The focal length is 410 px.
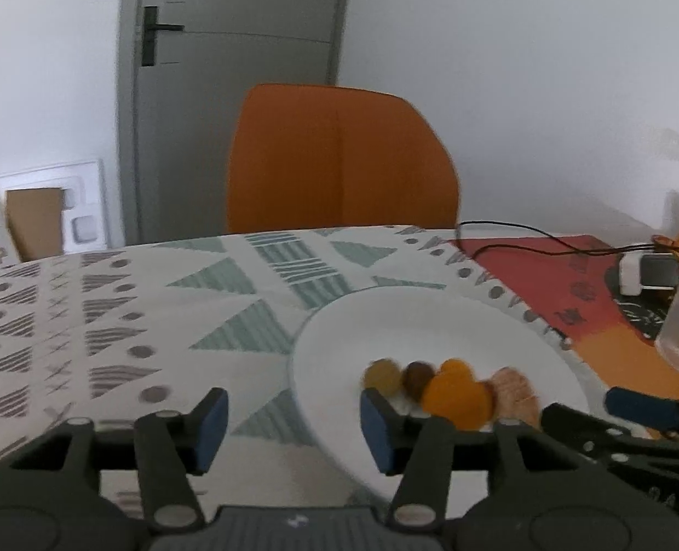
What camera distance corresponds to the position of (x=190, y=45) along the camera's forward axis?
125.0 cm

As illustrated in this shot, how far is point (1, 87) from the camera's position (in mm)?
959

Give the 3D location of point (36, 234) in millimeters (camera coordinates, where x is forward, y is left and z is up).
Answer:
(1220, 1124, 175)

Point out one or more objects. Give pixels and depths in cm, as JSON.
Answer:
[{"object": "geometric-patterned cloth", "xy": [92, 318], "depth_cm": 27.8}, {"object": "pale peeled citrus segment", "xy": [513, 392], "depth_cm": 25.5}, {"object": "dull olive round fruit", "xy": [382, 375], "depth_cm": 24.9}, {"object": "dark reddish round fruit", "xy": [418, 377], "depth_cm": 25.1}, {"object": "round white glazed plate", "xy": [409, 312], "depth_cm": 31.2}, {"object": "smooth orange citrus fruit", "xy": [456, 394], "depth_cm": 22.7}]

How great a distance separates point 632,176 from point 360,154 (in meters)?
0.570

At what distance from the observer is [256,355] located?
0.277 metres

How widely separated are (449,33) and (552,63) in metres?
0.378

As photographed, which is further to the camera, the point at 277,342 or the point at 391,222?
the point at 391,222

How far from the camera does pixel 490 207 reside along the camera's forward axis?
1033mm

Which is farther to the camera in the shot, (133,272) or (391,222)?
(391,222)

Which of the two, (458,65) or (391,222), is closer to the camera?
(391,222)

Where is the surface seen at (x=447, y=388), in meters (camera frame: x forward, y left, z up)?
(0.229, -0.065, -0.065)

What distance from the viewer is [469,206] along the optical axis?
110.4 cm

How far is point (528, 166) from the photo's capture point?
900mm

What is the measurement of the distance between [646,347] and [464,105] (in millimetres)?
858

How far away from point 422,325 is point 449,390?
8.7 centimetres

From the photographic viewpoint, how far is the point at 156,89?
127.2cm

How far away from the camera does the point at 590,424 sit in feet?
0.513
